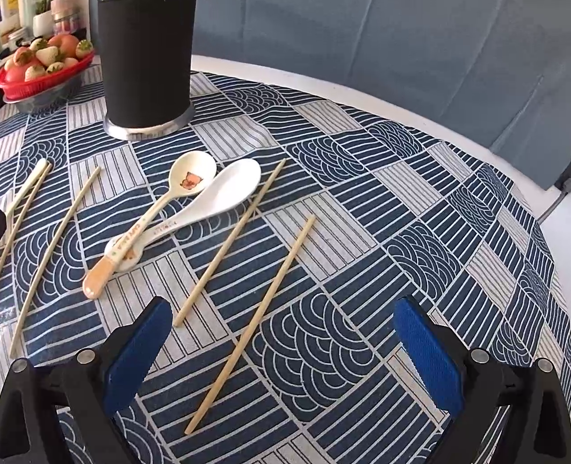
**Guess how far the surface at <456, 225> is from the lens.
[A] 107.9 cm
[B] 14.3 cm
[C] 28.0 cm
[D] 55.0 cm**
C

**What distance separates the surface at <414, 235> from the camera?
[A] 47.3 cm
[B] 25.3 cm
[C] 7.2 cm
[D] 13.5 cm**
B

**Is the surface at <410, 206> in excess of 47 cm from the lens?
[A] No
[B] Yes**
A

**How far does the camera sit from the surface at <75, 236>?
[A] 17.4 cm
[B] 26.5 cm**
A

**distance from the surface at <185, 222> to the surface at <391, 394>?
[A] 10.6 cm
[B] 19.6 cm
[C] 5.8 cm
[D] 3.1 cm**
B

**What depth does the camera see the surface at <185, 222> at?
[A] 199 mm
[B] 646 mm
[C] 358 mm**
A

